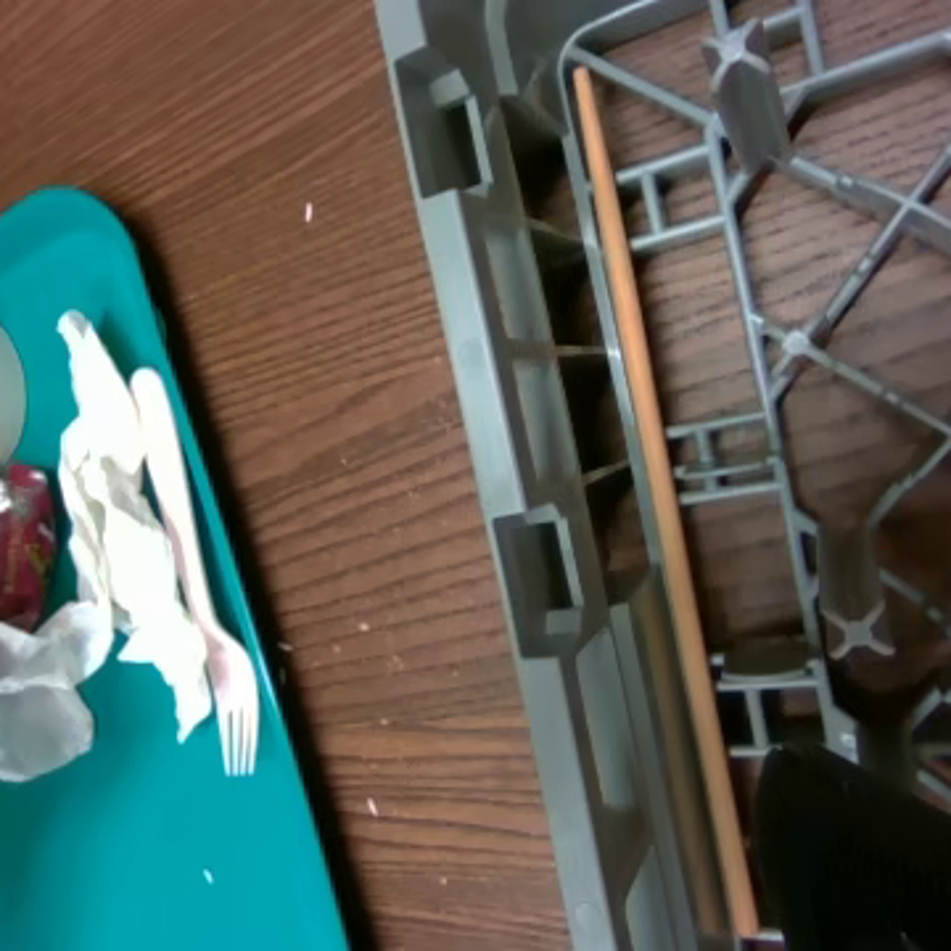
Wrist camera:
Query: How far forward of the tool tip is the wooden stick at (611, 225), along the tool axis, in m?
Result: Roughly 0.176 metres.
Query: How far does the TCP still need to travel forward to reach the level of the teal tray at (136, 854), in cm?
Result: Estimated 19.7 centimetres.
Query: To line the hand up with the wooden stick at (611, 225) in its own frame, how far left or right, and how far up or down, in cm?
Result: The sideways and vertical offset from the gripper's axis to the wooden stick at (611, 225) is 7.1 centimetres right and 3.4 centimetres up.
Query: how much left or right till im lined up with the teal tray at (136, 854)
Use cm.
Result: Probably 9.6 centimetres left.
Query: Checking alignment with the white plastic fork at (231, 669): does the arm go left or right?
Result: From what I can see, left.
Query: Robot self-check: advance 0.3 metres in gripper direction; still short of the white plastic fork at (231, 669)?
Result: No
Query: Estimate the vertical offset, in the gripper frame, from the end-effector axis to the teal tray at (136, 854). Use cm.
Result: The up/down move of the end effector in its own frame that lines it up with the teal tray at (136, 854) is 23.5 centimetres down.
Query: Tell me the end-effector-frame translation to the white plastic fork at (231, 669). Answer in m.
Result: Move 0.047 metres left, 0.130 metres down and 0.190 metres forward.
